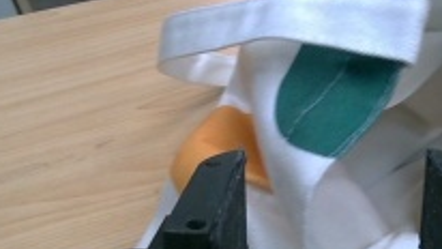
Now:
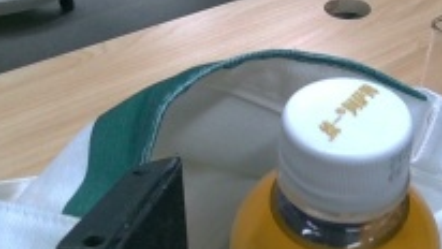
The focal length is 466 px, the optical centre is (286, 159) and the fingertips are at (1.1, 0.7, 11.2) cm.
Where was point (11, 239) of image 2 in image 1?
[304, 11]
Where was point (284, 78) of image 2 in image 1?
out of view
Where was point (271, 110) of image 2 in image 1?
out of view
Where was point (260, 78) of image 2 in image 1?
out of view
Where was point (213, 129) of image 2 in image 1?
out of view
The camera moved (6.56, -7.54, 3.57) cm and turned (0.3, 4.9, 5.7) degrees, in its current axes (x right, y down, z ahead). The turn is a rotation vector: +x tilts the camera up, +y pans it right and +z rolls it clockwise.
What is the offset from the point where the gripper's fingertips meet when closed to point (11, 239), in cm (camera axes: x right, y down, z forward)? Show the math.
Same point in image 1: (304, 11)
Lens distortion: small
Corrected for the turn = (304, 11) rotated by (-0.3, -4.9, -5.7) degrees = (250, 14)
Disparity in x = 250 - 11 = 239 px
Pixels from centre = 250 - 286 = -36 px
Depth = (focal length × move right - pixels from centre × move ahead) / disparity = (466 × 6.56 - (-36) × 3.57) / 239 = (3056.96 - (-128.52)) / 239 = 3185.48 / 239 = 13.3 cm
Right of the camera = (x - centre x) × depth / focal length = (11 - 286) × 13.3 / 466 = -7.8 cm
Down from the camera = (y - centre y) × depth / focal length = (239 - 159) × 13.3 / 466 = 2.3 cm
From the fingertips = (right, down, depth) - fingertips = (-7.8, 2.3, 13.3) - (1.1, 0.7, 11.2) = (-8.9, 1.6, 2.1) cm
Would the fingertips close on that exact spot? no
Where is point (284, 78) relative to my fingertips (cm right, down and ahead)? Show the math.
Same point in image 1: out of view, so can't triangulate
Estimated depth ≈ 15.5 cm
Right of the camera = (x - centre x) × depth / focal length = (284 - 286) × 15.5 / 466 = -0.1 cm
Down from the camera = (y - centre y) × depth / focal length = (78 - 159) × 15.5 / 466 = -2.7 cm
From the fingertips = (right, down, depth) - fingertips = (-0.1, -2.7, 15.5) - (1.1, 0.7, 11.2) = (-1.2, -3.4, 4.3) cm
Would the fingertips close on that exact spot? no
